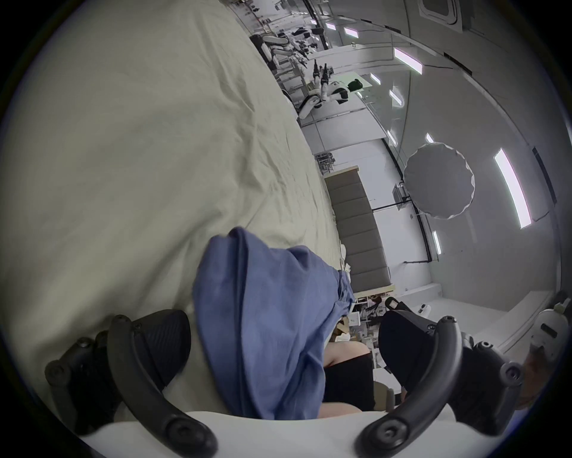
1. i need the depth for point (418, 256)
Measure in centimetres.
From the viewpoint of this photo, point (418, 256) is 512.8 centimetres away.
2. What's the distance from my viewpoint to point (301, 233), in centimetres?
Along the camera's viewing axis, point (301, 233) is 33.6 centimetres out.
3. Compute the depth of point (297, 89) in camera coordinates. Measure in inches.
The range from the camera to point (297, 89) is 147.2 inches.
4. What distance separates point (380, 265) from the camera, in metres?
The camera sees point (380, 265) at a depth of 1.195 metres.
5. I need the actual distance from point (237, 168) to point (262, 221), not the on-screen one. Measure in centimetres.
Point (237, 168) and point (262, 221) are 6.5 centimetres apart.
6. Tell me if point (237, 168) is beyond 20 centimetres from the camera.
No.
